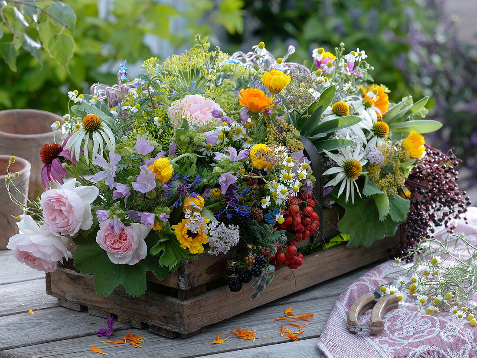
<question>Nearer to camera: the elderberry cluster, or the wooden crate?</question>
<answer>The wooden crate is closer.</answer>
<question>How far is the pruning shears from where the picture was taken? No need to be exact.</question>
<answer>Roughly 46 inches from the viewpoint.</answer>
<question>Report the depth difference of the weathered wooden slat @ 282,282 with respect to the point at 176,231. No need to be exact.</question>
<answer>Around 7 inches, I think.</answer>
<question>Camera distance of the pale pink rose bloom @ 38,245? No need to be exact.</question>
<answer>Its depth is about 44 inches.</answer>
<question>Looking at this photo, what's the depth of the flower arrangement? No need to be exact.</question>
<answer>About 45 inches.</answer>
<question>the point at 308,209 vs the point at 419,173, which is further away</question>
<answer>The more distant is the point at 419,173.</answer>
